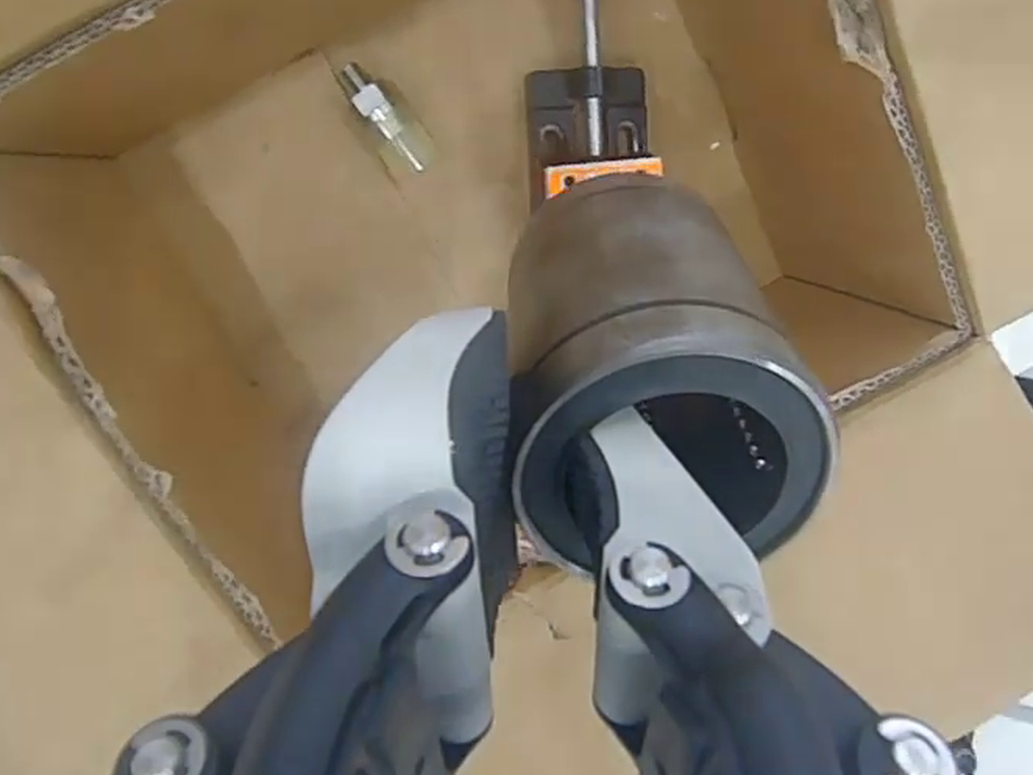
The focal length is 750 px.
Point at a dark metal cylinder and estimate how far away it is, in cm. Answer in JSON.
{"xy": [640, 304], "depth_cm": 12.2}
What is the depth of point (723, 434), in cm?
14.2
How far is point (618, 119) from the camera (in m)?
0.378
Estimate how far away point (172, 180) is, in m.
0.366
